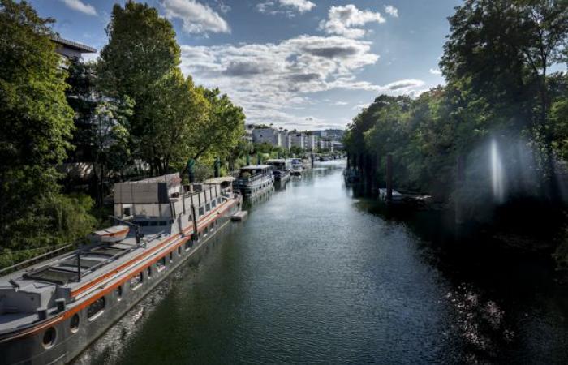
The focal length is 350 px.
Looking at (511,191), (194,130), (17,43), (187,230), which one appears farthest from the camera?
(194,130)

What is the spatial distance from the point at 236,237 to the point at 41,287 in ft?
79.5

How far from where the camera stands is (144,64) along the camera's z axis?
42.8 metres

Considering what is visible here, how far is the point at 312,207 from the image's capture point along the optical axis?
59.3m

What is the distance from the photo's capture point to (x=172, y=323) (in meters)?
20.5

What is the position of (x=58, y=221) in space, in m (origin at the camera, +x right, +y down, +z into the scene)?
(-17.27, 2.96, 27.16)

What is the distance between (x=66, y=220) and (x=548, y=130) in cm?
4108

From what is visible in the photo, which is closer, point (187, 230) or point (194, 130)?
point (187, 230)

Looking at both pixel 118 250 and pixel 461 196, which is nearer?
pixel 118 250

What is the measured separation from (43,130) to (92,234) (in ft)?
25.5

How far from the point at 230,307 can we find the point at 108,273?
757 cm

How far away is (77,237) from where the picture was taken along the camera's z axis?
28.0 metres

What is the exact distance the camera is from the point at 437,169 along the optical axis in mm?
54062

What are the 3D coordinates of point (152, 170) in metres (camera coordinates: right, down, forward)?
(-19.04, -1.71, 51.47)

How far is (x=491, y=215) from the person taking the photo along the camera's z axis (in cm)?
4191

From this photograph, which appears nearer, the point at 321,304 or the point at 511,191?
the point at 321,304

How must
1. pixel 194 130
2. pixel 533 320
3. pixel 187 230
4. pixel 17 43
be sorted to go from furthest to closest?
pixel 194 130 > pixel 187 230 > pixel 17 43 > pixel 533 320

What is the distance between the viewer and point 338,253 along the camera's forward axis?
3378cm

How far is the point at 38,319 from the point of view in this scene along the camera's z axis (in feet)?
48.7

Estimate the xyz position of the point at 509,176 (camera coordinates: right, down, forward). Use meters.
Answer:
(24.22, -0.65, 38.09)

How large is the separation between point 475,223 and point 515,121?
1452cm

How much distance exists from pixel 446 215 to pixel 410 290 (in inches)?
1152

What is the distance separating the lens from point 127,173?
55.5 metres
